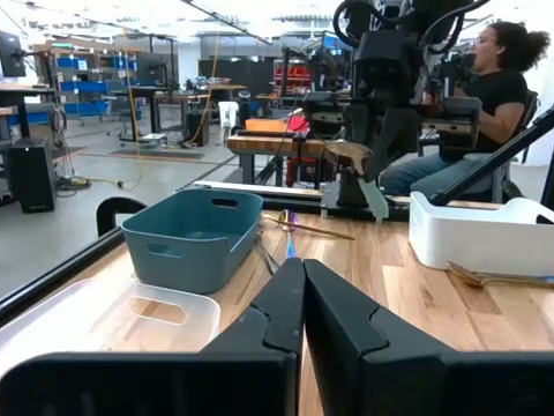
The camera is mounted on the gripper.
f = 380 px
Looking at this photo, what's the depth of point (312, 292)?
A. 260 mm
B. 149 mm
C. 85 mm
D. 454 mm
C
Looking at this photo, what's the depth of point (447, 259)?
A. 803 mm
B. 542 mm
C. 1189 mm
B
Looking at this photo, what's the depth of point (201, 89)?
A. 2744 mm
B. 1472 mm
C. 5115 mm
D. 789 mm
C
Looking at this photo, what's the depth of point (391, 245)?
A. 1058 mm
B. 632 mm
B
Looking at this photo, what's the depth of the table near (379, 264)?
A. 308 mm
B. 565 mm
B
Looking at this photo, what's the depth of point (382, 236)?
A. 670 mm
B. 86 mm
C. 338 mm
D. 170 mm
A
